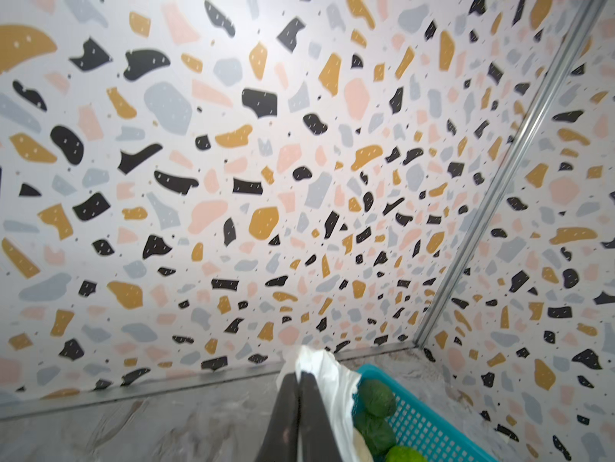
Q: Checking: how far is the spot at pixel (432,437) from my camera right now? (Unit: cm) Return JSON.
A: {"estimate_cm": 47.4}
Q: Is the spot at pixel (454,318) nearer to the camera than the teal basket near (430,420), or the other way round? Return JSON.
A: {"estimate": "teal basket near (430,420)"}
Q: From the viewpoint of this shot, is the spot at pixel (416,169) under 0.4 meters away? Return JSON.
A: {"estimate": false}
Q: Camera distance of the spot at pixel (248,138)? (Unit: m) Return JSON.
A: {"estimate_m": 0.419}
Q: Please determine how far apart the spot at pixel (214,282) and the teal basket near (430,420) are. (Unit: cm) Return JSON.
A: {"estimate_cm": 47.4}
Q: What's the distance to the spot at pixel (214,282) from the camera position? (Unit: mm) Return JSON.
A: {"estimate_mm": 488}
